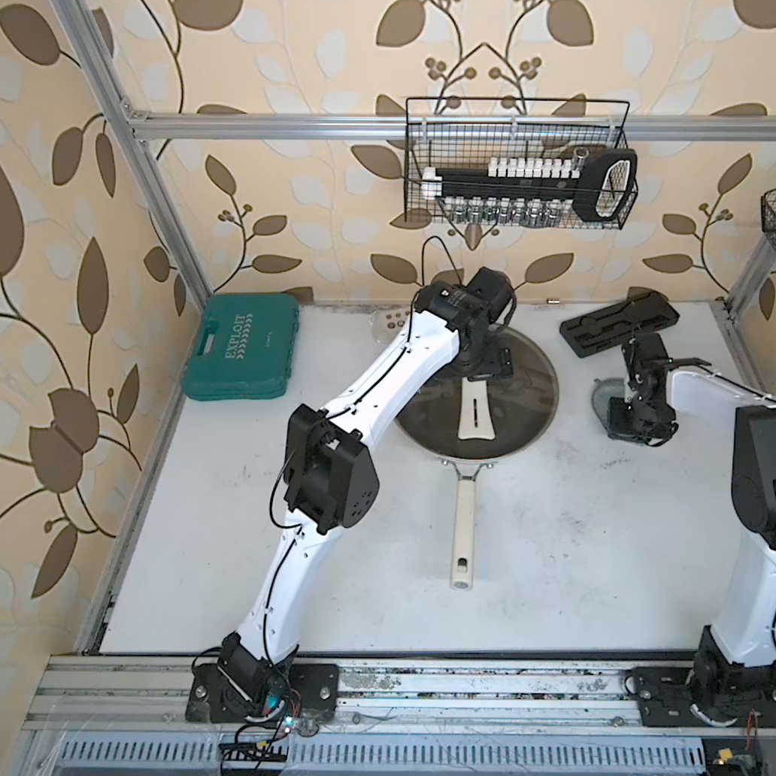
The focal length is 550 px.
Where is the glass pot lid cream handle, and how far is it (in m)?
(467, 421), 0.871 m
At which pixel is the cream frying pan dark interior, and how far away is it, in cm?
(468, 456), 87.6 cm
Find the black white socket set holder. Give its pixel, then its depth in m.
(510, 192), 0.872 m
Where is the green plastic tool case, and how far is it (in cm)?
(248, 343), 109.2 cm
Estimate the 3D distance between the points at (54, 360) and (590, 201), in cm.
83.4
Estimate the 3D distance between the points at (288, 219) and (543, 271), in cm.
54.1
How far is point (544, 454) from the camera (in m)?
0.994
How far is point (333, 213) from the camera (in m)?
1.086
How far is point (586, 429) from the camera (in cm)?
102.7
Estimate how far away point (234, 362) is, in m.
1.070
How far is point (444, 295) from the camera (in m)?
0.673
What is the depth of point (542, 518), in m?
0.914
